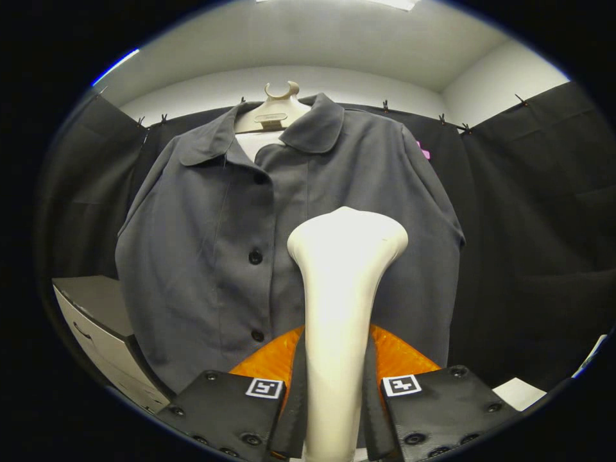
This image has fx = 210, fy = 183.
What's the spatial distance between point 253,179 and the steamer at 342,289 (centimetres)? Best guess: 16.8 cm.
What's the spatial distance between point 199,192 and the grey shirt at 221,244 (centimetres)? Best guess: 8.3 cm.
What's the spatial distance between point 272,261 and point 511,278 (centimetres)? Best guess: 108.7 cm.
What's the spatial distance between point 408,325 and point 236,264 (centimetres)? Best guess: 19.0 cm.
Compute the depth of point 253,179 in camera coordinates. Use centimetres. Its depth is about 22.2 cm.
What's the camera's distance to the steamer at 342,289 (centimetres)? 12.0 cm, roughly.
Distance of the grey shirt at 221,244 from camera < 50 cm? yes
